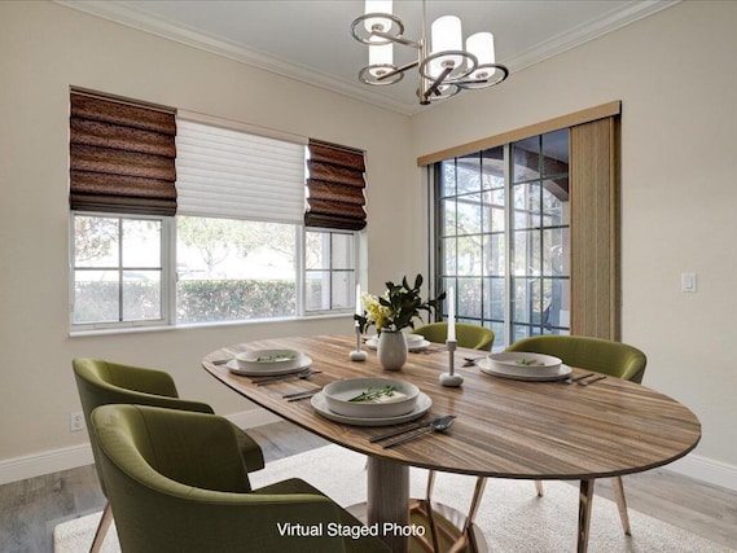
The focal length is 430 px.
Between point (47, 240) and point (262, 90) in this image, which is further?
point (262, 90)

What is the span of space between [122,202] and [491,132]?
9.16 feet

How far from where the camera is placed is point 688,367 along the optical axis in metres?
2.54

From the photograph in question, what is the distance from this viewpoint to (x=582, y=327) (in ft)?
9.75

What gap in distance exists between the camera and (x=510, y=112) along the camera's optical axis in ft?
11.2

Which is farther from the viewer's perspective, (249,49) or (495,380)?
(249,49)

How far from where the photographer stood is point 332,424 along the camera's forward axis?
106 cm

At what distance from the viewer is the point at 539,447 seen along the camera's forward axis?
92cm

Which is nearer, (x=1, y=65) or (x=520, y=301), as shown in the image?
(x=1, y=65)

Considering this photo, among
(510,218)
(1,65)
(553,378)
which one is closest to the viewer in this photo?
(553,378)

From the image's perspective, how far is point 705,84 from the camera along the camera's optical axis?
8.13 feet

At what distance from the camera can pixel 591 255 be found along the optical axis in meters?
2.94

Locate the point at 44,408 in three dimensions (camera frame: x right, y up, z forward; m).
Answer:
(-1.84, -0.75, 2.36)

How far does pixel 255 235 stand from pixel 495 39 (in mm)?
2247

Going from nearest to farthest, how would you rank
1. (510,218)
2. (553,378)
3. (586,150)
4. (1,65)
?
(553,378)
(1,65)
(586,150)
(510,218)

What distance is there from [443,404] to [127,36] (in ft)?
9.62

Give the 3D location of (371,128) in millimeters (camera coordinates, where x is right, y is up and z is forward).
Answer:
(19, 1354, 3948)

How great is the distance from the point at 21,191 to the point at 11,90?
1.80 ft

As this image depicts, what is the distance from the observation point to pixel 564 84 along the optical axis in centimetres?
310

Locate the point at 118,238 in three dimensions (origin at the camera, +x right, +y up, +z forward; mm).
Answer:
(-1616, 242, 2710)

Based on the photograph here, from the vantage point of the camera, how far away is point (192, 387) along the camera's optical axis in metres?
2.91

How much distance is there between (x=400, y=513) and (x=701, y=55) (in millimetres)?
2889

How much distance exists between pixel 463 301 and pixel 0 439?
134 inches
